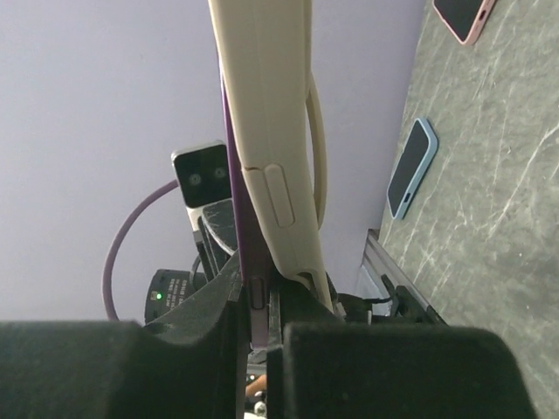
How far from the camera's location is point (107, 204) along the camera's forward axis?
27.67 inches

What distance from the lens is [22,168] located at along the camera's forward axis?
2.233 feet

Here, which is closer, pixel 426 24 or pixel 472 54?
pixel 472 54

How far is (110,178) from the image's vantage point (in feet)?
2.263

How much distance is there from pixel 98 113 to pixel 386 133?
20.17 inches

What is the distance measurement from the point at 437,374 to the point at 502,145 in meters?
0.399

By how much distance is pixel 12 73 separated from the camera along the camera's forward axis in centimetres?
63.5

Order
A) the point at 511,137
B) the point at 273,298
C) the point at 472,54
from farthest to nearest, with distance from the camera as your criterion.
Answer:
the point at 472,54, the point at 511,137, the point at 273,298

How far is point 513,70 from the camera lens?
0.362 meters

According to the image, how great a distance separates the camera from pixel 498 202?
0.365 meters

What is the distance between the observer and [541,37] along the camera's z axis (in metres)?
0.329

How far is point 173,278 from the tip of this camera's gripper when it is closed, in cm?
18.2

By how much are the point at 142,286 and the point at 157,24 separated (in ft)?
1.586

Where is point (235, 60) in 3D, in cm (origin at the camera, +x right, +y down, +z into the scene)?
(-0.8, -2.6, 6.6)

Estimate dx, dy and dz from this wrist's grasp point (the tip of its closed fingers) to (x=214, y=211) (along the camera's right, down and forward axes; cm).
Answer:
(-3.6, -1.7, 9.8)

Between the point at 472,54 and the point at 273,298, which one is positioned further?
the point at 472,54

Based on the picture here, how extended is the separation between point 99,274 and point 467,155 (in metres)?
0.675

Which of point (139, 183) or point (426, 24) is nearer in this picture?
point (426, 24)

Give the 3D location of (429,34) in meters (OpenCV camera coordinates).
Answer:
(0.226, -0.264, 0.567)

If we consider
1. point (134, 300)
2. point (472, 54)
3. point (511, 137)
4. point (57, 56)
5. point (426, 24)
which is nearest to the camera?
point (511, 137)

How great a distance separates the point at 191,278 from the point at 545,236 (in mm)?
287

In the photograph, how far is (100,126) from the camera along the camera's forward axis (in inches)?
26.12

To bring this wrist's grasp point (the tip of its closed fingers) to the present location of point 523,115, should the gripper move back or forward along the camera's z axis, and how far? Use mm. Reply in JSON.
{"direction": "forward", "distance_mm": 191}

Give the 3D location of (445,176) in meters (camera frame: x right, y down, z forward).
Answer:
(0.207, -0.041, 0.471)

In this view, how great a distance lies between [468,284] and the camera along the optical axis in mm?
399

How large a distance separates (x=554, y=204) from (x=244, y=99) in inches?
12.49

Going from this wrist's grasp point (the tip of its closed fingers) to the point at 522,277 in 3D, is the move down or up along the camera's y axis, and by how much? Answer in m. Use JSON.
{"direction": "down", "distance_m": 0.040}
